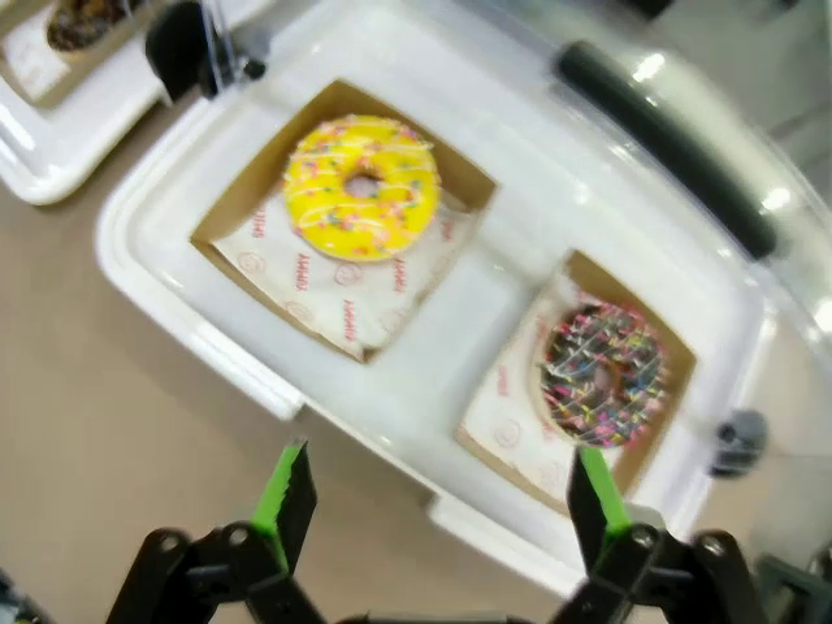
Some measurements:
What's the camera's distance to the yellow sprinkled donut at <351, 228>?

About 25.8 centimetres from the camera.

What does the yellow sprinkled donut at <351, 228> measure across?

9.2 centimetres or so.

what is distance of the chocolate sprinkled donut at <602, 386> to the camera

27.6 centimetres.

